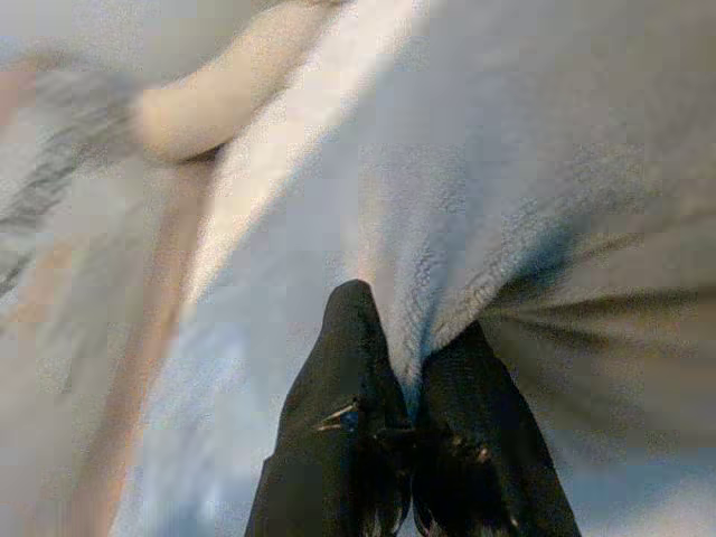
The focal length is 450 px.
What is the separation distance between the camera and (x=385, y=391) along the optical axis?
64 mm

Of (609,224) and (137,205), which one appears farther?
(137,205)

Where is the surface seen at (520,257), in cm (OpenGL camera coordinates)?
(2.4, 0.1, -6.7)

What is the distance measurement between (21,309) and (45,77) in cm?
56.9

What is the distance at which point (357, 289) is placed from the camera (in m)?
0.078

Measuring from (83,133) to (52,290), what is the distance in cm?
40.4

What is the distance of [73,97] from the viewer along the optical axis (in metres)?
1.001

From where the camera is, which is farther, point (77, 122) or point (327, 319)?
point (77, 122)

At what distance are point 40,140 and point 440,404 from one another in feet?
3.620

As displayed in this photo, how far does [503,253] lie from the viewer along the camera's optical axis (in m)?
0.067

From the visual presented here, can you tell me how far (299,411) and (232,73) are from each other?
3.325 ft

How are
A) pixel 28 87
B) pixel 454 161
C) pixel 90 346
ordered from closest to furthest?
pixel 454 161
pixel 90 346
pixel 28 87

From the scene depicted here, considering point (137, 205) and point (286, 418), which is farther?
point (137, 205)

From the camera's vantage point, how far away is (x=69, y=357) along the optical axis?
71.1 cm

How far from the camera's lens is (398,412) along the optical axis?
6.4 cm

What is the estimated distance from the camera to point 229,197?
0.874 meters

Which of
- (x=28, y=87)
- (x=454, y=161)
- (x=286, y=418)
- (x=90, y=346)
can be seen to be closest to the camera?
(x=286, y=418)

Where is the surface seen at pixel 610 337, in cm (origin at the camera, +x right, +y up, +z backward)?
(4.5, -1.3, -8.1)

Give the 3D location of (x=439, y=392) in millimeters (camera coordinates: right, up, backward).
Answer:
(11, -18, -64)

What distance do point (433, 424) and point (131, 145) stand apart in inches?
45.42

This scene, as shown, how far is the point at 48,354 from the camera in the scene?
698 millimetres

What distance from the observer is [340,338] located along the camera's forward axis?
2.79 inches
